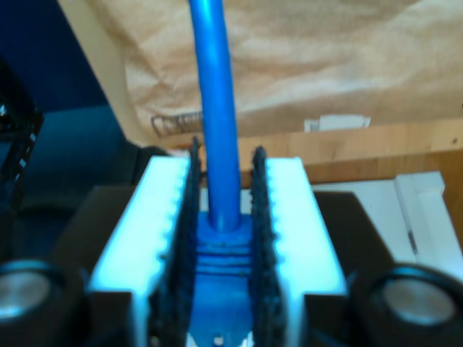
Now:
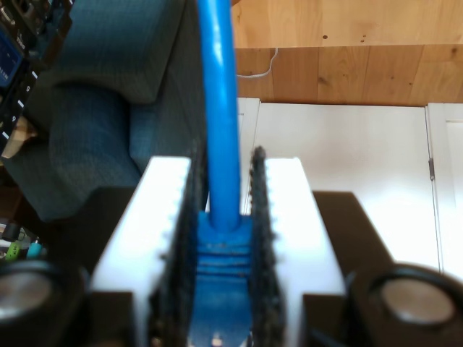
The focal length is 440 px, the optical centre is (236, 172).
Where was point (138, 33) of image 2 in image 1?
[101, 151]
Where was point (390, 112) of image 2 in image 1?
[361, 187]
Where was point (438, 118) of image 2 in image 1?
[408, 190]
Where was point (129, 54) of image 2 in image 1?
[93, 174]
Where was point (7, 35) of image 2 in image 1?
out of view
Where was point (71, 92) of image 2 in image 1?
[32, 221]
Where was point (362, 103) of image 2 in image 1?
[332, 180]
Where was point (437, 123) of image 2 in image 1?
[408, 194]
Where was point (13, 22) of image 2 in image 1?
out of view
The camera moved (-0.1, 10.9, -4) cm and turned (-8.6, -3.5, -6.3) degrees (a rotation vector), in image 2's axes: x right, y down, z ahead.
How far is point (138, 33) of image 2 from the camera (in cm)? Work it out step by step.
Same point in image 1: (101, 151)
Lens distortion: small
Corrected for the turn = (101, 151) rotated by (8.6, 3.5, 6.3) degrees = (134, 71)
Disparity in y = 71 - 33 = 38 px
Pixels from centre = 71 - 172 = -101 px
Depth = (focal length * move down - pixels from centre * move ahead) / disparity = (440 * 10.9 - (-101) * (-4)) / 38 = (4796 - 404) / 38 = 4392 / 38 = 115.6 cm
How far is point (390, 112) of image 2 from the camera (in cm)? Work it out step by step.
Same point in image 1: (361, 187)
Lens distortion: small
Corrected for the turn = (361, 187) rotated by (8.6, 3.5, 6.3) degrees = (392, 136)
Disparity in y = 136 - 112 = 24 px
Pixels from centre = 136 - 172 = -36 px
Depth = (focal length * move down - pixels from centre * move ahead) / disparity = (440 * 10.9 - (-36) * (-4)) / 24 = (4796 - 144) / 24 = 4652 / 24 = 193.8 cm
